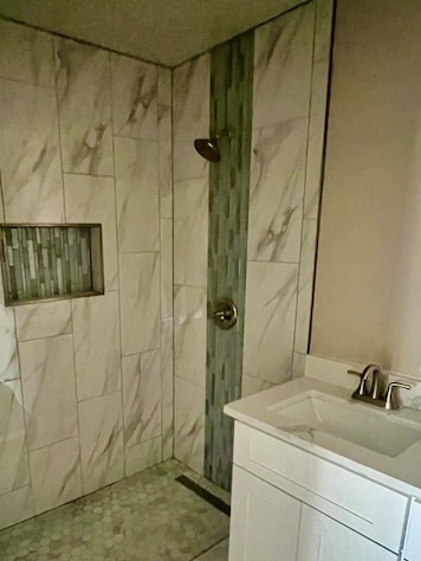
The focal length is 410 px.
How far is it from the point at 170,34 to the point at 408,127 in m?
1.11

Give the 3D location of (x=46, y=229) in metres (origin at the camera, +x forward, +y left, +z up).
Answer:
(2.01, 0.82, 0.25)

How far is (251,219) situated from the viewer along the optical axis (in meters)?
2.08

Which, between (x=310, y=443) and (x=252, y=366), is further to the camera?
(x=252, y=366)

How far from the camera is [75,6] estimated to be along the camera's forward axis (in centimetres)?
174

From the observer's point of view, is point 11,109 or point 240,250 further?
point 240,250

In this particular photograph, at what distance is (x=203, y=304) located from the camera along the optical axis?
233 centimetres

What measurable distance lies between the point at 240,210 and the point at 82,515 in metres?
1.78

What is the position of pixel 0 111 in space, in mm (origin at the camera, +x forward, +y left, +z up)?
(1766, 901, 704)

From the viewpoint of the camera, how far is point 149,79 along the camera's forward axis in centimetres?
231

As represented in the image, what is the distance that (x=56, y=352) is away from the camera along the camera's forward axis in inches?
78.5

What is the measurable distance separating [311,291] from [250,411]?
628 mm

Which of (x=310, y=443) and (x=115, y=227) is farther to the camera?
(x=115, y=227)

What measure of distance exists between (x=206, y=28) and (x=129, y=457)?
2.23 metres

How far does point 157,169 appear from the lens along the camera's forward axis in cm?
238

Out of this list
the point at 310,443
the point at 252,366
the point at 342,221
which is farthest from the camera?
the point at 252,366

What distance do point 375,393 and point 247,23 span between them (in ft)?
5.33

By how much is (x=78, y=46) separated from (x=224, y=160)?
2.77ft

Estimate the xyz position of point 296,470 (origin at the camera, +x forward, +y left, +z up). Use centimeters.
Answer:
(134, -28, -63)

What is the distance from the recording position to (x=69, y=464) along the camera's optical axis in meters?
2.07

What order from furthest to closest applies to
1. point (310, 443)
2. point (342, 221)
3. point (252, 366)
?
point (252, 366) → point (342, 221) → point (310, 443)

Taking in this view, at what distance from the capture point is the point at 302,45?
188 centimetres

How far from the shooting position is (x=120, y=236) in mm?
2230
